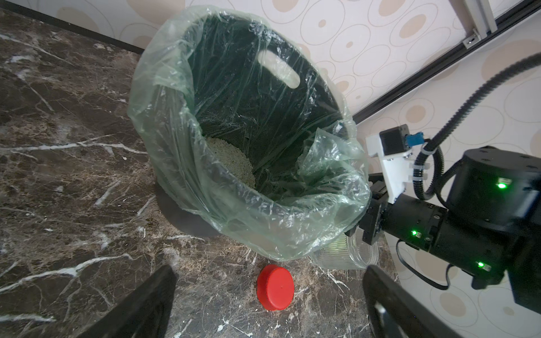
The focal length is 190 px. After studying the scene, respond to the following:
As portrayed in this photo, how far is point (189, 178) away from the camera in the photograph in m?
0.149

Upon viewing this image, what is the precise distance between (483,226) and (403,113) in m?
0.642

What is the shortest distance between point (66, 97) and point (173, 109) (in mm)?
317

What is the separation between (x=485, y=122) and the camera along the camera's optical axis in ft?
1.759

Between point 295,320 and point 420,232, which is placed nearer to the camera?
point 420,232

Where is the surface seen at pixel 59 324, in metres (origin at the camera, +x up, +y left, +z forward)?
(-0.168, 0.241, 0.217)

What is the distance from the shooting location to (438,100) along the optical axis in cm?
62.3

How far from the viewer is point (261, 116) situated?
316 millimetres

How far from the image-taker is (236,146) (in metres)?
0.394

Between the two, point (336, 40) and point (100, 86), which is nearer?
point (100, 86)

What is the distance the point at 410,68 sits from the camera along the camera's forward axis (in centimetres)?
63.3

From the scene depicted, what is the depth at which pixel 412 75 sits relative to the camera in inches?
26.00

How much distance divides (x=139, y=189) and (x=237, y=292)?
233 mm

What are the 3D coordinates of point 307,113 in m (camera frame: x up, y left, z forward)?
(0.073, -0.056, 0.268)

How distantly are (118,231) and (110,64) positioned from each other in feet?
0.940

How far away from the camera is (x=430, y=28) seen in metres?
0.509

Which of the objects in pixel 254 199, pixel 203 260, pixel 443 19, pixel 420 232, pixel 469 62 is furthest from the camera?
pixel 469 62

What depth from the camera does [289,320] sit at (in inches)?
14.54

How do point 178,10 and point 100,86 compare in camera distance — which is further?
point 178,10

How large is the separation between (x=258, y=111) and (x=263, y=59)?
0.084 m

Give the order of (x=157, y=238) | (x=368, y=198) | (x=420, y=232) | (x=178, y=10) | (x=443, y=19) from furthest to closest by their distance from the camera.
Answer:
1. (x=443, y=19)
2. (x=178, y=10)
3. (x=157, y=238)
4. (x=420, y=232)
5. (x=368, y=198)

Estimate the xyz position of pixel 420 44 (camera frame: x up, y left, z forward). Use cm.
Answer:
(34.0, -44.3, 54.9)
